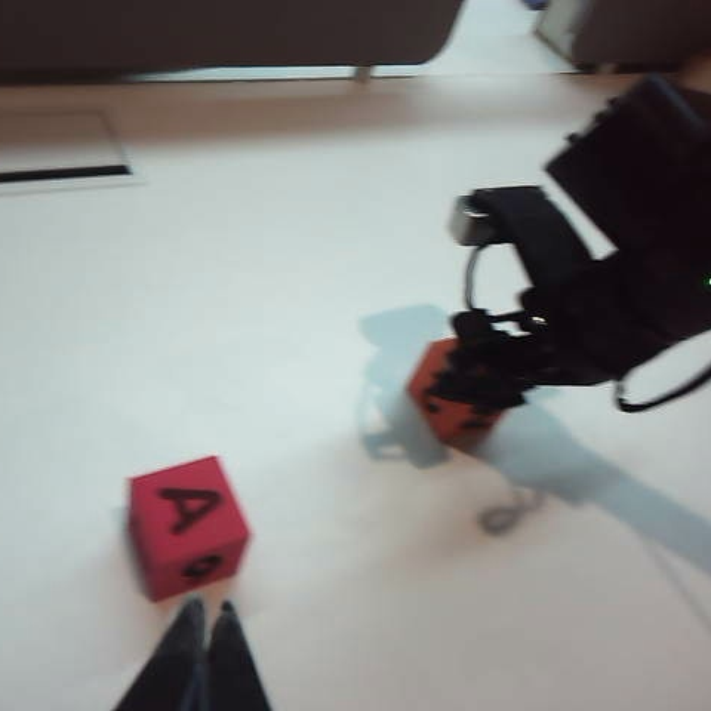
Query: How far in front of the tool tip does the red block located at 185,519 sit along the gripper's axis, ignoring sideways offset (mm)? No need to be exact.
Result: approximately 197 mm
Query: Does the red block located at 185,519 lie left or right of the jaws?
Result: left
